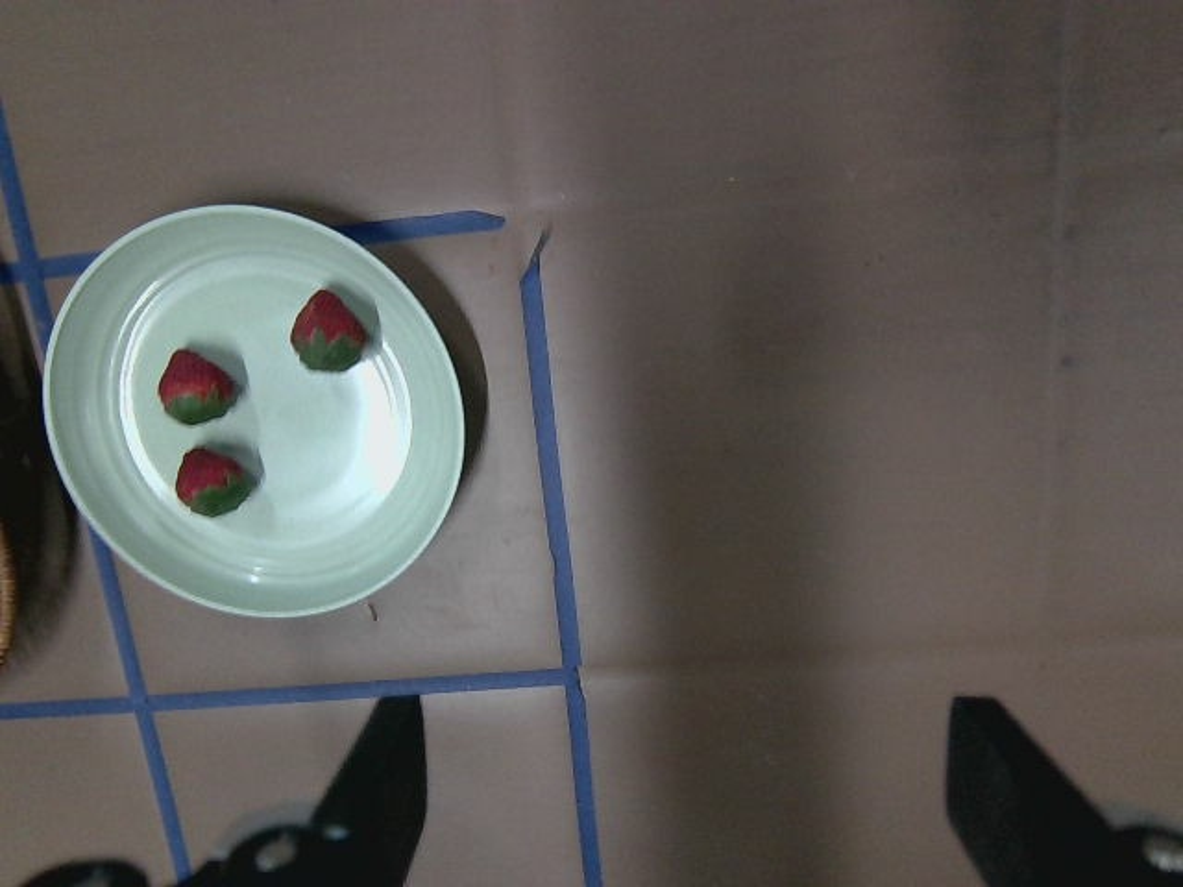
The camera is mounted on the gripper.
Q: Can I get the width of the strawberry seen at <329, 337>?
A: It's about 33 millimetres across.
Q: the depth at the strawberry seen at <329, 337>?
A: It's 396 millimetres away.
